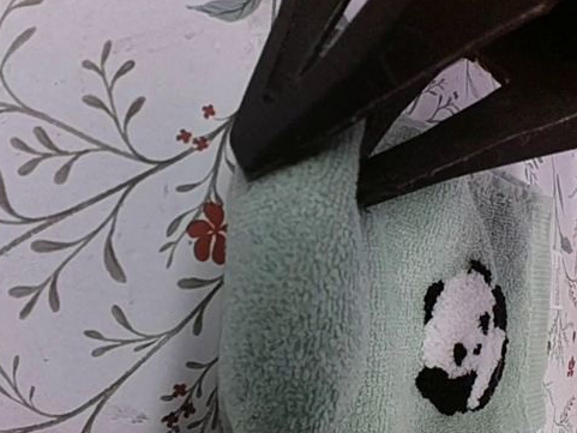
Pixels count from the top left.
Farther one, pixel <394, 306> or pixel <134, 56>? pixel <394, 306>
Which sits closer to the camera, pixel <331, 127> or pixel <136, 276>, in this frame? pixel <331, 127>
Guess how far pixel <38, 199> is from the lens. [centimeters] A rough figure will do. 8cm
How far are pixel <136, 276> and pixel <38, 199> from each other (centimeters)? A rough figure will do. 3cm
Check whether the distance from the camera to pixel <79, 325> is below 5cm. Reply YES or NO. NO
Depth to pixel <20, 29>, please. [centimeters] A rough figure will do. 8cm
